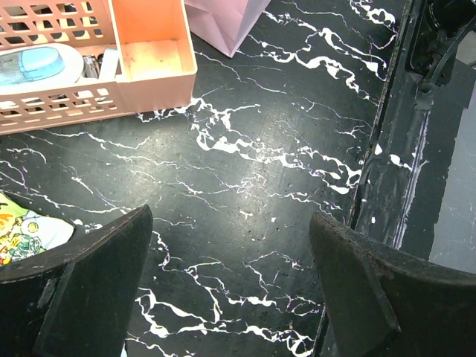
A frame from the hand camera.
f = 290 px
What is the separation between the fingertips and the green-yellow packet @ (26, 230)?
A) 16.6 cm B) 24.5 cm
B
